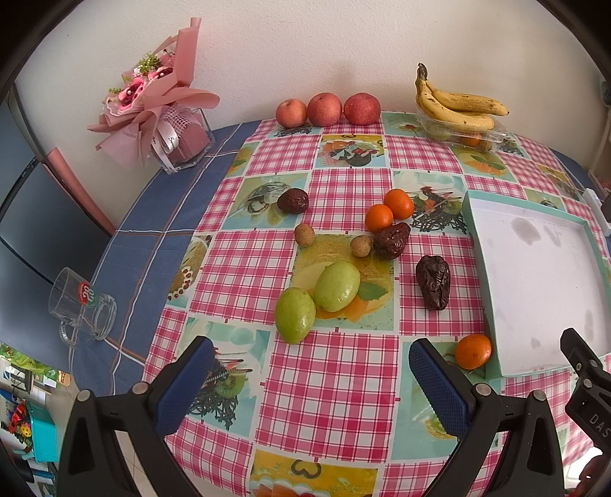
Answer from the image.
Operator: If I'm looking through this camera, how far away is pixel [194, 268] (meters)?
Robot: 0.298 m
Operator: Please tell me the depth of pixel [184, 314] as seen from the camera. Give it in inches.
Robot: 10.4 in
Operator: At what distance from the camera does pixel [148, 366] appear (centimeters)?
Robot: 23.2 cm
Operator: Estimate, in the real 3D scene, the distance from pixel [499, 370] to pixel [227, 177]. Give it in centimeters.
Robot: 48.2 cm
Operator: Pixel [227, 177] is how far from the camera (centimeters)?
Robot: 39.3 cm
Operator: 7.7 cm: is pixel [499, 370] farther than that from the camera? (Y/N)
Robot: Y
